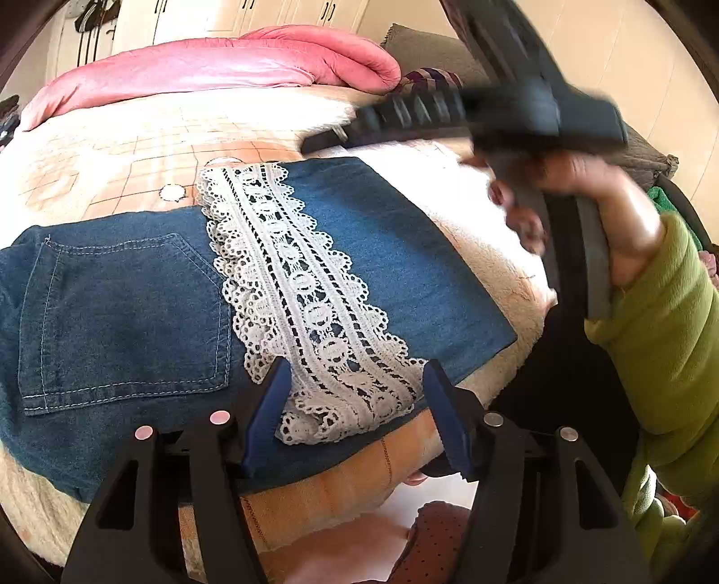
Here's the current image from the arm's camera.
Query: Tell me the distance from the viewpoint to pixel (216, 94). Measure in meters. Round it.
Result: 0.47 meters
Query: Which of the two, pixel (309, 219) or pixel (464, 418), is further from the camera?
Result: pixel (309, 219)
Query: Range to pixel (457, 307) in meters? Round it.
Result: 0.18 meters
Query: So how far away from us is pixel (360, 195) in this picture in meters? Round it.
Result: 0.22 meters
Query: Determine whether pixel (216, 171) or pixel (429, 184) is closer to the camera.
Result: pixel (216, 171)
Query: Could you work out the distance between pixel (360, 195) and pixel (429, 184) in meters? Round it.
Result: 0.17 meters
